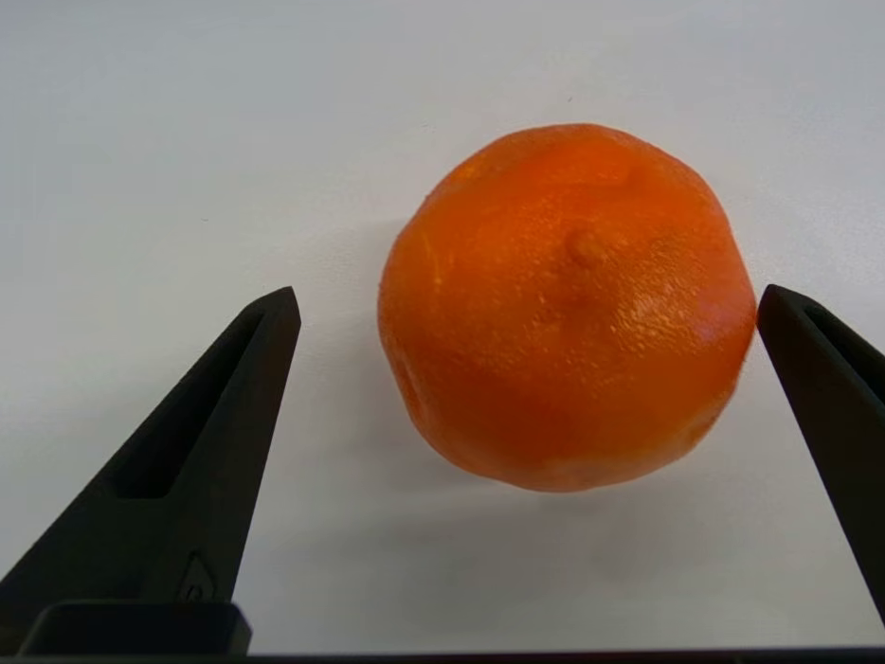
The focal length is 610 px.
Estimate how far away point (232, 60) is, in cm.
17.5
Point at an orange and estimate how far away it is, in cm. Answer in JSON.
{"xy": [568, 302], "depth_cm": 8.4}
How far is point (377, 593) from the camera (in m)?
0.167
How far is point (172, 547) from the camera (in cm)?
6.9
